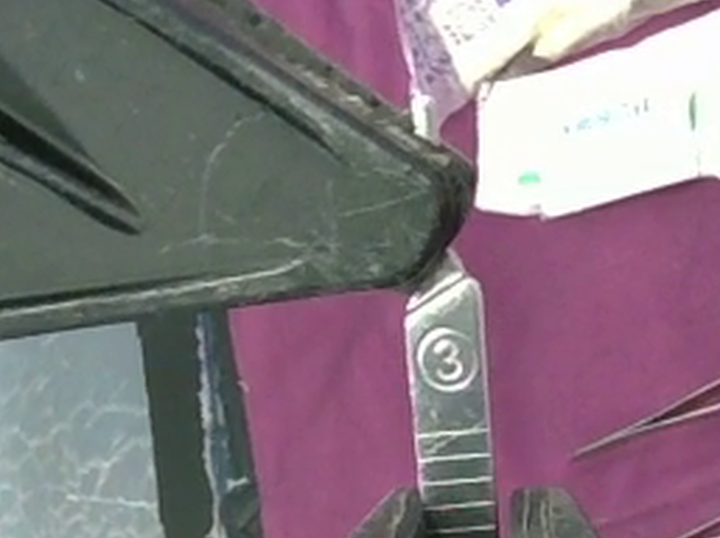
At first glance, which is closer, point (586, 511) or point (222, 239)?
point (222, 239)

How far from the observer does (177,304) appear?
129 millimetres

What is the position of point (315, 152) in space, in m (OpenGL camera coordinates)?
(-0.004, 0.012, -0.122)

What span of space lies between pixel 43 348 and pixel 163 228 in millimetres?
605

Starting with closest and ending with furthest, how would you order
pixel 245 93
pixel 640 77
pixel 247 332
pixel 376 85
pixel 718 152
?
pixel 245 93, pixel 718 152, pixel 640 77, pixel 376 85, pixel 247 332

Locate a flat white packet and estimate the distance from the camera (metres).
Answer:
[628, 121], 0.382 metres

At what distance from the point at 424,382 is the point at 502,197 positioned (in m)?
0.30

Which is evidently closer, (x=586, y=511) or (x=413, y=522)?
(x=413, y=522)

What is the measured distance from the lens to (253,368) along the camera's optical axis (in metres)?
0.53

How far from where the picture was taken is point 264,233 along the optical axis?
0.411 feet

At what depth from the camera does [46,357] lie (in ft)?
2.30

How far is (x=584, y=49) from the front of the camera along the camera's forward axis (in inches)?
16.23

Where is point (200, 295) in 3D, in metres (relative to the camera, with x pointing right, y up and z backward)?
(-0.017, -0.003, -0.128)

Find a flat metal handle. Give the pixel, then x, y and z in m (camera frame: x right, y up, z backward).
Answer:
[449,376], at (0.011, -0.013, -0.129)

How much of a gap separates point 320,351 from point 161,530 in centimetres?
14.7

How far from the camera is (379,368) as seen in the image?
0.47 meters

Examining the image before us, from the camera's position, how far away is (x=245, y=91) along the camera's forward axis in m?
0.12

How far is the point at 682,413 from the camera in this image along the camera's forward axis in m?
0.35

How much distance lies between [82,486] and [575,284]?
35.6cm
